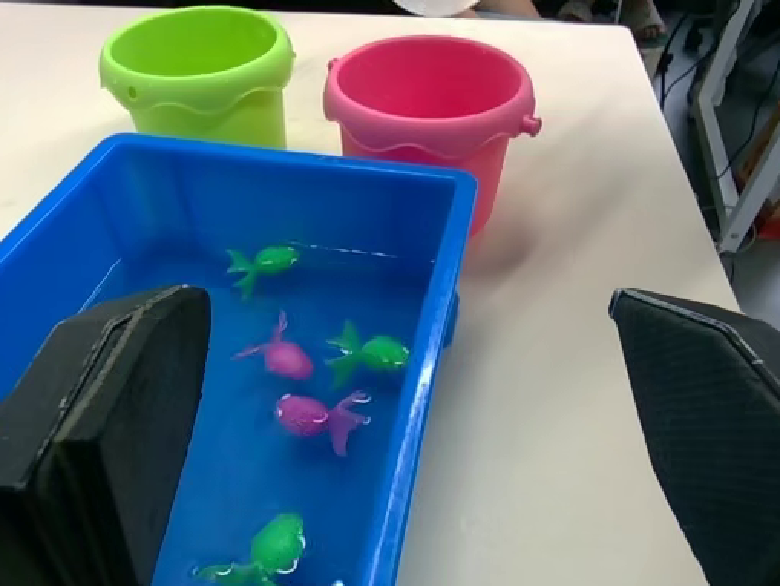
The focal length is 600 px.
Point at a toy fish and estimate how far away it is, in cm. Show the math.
Pixel: (304, 414)
Edge pixels: (286, 426), (368, 423)
Span in the image = √((368 - 286)² + (426 - 423)²) = 82 px
Real span ≈ 3.6 cm
Depth = focal length · real span / span in the image = 600 · 3.6 / 82 = 26.3 cm
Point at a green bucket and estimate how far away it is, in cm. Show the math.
Pixel: (173, 92)
Edge pixels: (100, 60), (287, 81)
Span in the image = √((287 - 100)² + (81 - 60)²) = 188 px
Real span ≈ 11.2 cm
Depth = focal length · real span / span in the image = 600 · 11.2 / 188 = 35.7 cm
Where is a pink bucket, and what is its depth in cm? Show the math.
Pixel: (443, 100)
Edge pixels: (348, 55), (505, 154)
Span in the image = √((505 - 348)² + (154 - 55)²) = 186 px
Real span ≈ 11.3 cm
Depth = focal length · real span / span in the image = 600 · 11.3 / 186 = 36.5 cm
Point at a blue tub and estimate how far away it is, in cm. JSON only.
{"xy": [147, 213], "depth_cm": 34.4}
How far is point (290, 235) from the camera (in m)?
0.33
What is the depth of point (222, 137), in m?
0.38
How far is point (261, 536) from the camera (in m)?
0.22
